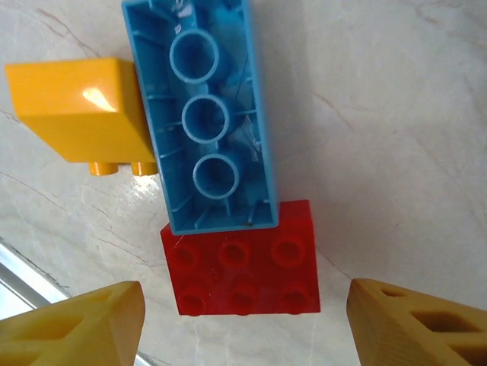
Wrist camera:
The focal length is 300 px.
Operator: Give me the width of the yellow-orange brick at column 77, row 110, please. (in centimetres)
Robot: Around 3.3 centimetres, I'd say.
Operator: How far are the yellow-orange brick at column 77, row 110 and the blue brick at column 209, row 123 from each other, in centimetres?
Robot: ~3.5 centimetres
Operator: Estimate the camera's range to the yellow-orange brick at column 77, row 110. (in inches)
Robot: About 3.0 inches.
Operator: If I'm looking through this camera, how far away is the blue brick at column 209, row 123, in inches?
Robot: About 3.5 inches from the camera.
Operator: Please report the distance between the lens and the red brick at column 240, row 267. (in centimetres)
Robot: Looks like 9.0 centimetres.
